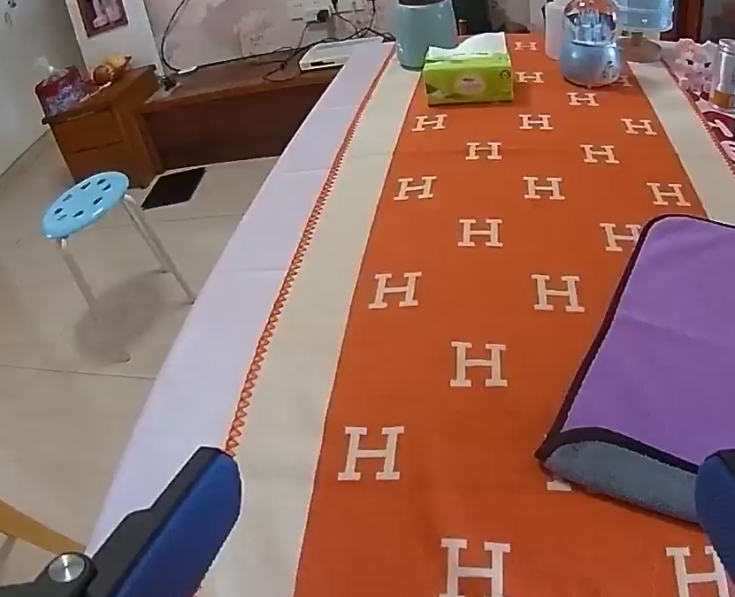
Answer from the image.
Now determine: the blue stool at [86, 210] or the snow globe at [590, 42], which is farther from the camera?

the blue stool

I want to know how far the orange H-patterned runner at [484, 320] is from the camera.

47.1 cm

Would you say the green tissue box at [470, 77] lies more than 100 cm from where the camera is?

no

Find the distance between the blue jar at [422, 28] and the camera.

86.7 cm

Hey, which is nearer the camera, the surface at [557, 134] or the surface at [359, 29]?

the surface at [557, 134]

